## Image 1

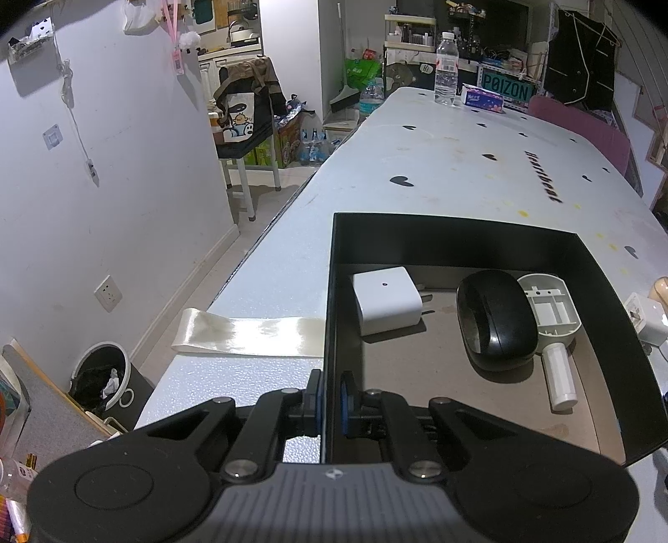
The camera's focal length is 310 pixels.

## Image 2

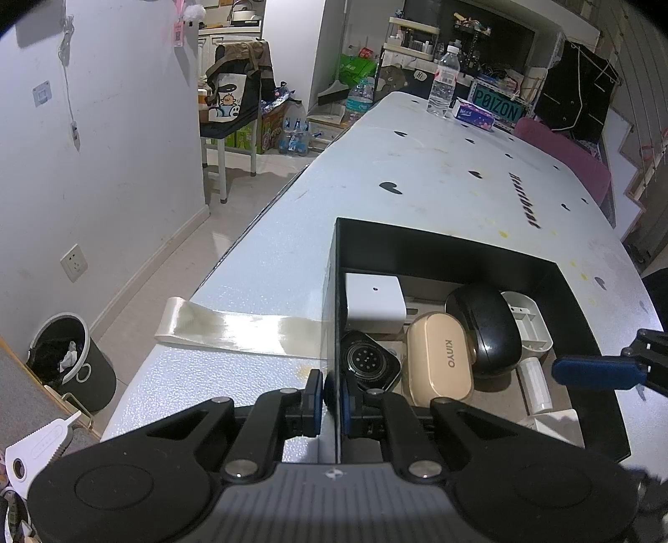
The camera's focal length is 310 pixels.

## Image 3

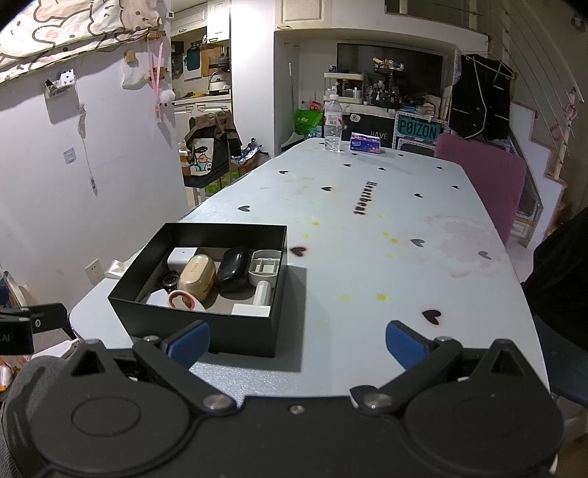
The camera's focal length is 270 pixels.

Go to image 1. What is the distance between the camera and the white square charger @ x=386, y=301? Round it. 20 cm
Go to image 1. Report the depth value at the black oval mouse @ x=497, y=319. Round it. 18 cm
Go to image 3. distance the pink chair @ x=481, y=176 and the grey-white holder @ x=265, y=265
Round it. 182 cm
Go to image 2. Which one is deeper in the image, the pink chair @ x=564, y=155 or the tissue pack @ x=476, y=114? the pink chair
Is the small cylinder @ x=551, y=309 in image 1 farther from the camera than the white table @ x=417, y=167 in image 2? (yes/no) no
